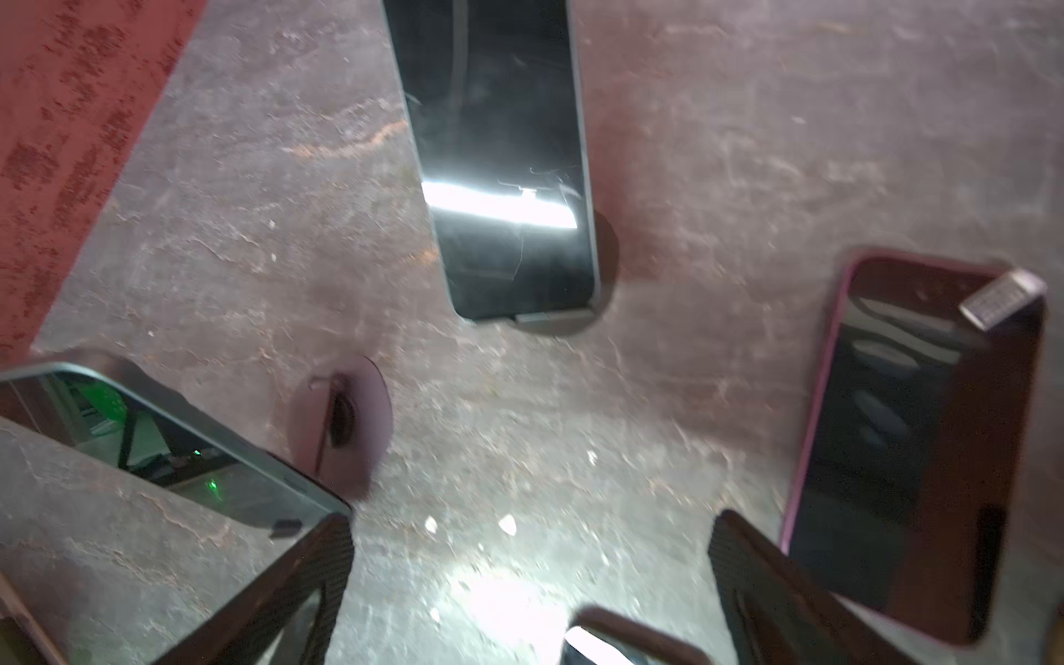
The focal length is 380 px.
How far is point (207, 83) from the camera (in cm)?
37.9
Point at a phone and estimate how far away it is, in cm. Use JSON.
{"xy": [895, 520], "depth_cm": 15.8}
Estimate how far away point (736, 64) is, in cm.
22.7
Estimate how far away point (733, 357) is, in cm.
19.4
